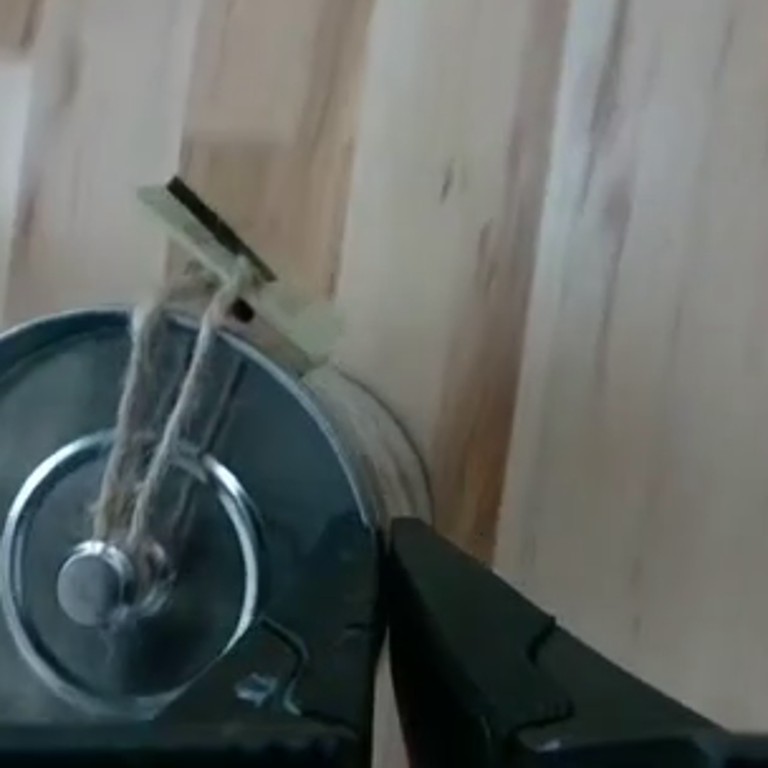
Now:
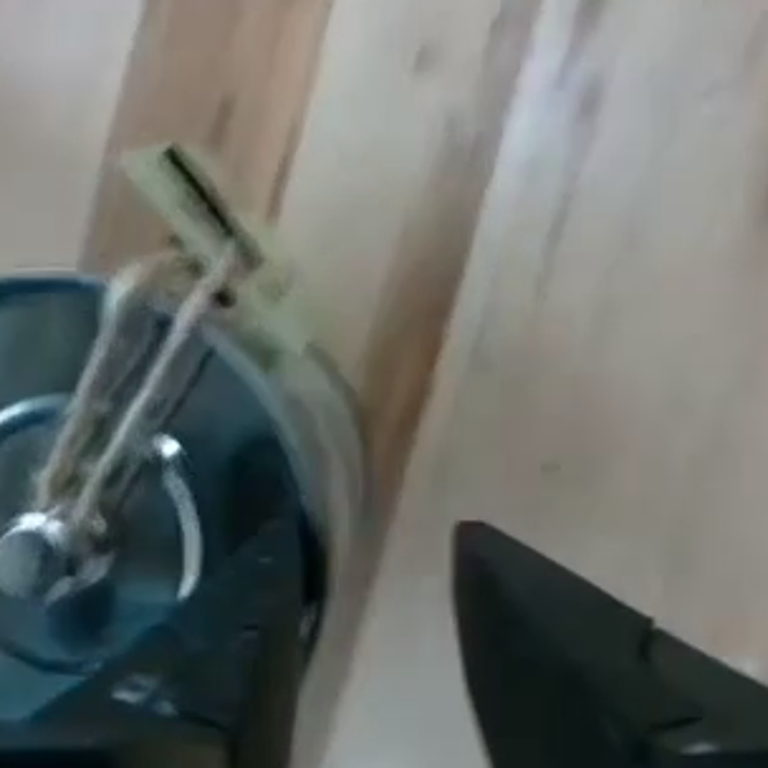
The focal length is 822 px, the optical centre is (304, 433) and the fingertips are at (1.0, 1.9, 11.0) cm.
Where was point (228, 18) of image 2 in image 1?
[258, 175]
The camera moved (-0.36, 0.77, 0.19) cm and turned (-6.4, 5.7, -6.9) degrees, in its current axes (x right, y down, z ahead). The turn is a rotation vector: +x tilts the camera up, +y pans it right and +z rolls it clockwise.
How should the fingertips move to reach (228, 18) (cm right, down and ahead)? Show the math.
Match in image 1: (258, 175)
Lens distortion: small
With the camera's turn undone = (258, 175) rotated by (6.4, -5.7, 6.9) degrees = (210, 58)
Disparity in y = 58 - 18 = 40 px
Pixels from centre = 58 - 433 = -375 px
Depth = (focal length · move down - pixels from centre · move ahead) / disparity = (822 · 0.77 - (-375) · 0.19) / 40 = (632.94 - (-71.25)) / 40 = 704.19 / 40 = 17.6 cm
Right of the camera = (x - centre x) · depth / focal length = (228 - 304) · 17.6 / 822 = -1.6 cm
Down from the camera = (y - centre y) · depth / focal length = (18 - 433) · 17.6 / 822 = -8.9 cm
Offset = (right, down, depth) - fingertips = (-1.6, -8.9, 17.6) - (1.0, 1.9, 11.0) = (-2.6, -10.8, 6.6) cm
Between the fingers? no
